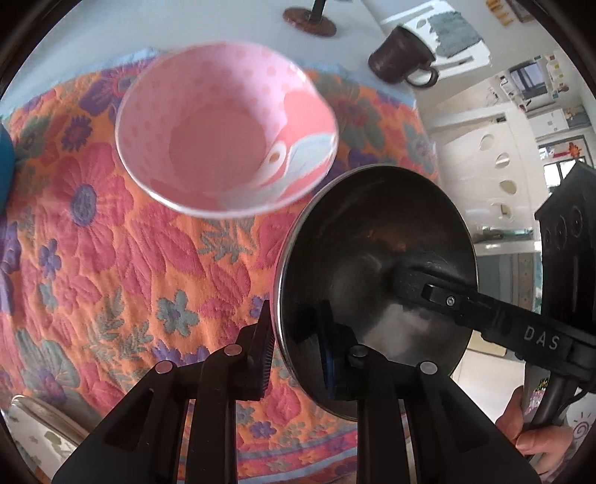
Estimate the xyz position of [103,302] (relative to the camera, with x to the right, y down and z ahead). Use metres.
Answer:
(-0.152, 0.042, 0.130)

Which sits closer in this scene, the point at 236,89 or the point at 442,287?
the point at 442,287

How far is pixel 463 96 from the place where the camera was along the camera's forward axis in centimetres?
37.8

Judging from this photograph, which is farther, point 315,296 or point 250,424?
point 250,424

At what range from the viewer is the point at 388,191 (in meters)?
0.117

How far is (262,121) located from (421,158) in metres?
0.214

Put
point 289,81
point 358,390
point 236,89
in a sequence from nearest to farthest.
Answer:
1. point 358,390
2. point 289,81
3. point 236,89

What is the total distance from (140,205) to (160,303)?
3.02 inches

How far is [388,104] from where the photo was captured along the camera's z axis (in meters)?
0.248

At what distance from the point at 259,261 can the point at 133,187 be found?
120 millimetres

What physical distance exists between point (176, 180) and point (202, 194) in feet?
0.083

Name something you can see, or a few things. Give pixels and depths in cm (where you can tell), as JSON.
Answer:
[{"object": "floral cloth", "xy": [93, 242]}, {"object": "pink dotted bowl", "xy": [227, 130], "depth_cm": 17.2}, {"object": "patterned plate", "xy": [33, 436]}, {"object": "brown mug", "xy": [402, 56]}]

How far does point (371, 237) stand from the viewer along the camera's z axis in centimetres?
13.4

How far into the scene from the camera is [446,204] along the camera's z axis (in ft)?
0.361

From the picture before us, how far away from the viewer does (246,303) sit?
0.174m

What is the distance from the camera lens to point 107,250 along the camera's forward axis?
5.28 inches

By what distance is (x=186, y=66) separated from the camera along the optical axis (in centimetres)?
11.2

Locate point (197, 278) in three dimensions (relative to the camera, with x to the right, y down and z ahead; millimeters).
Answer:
(-74, 23, 161)
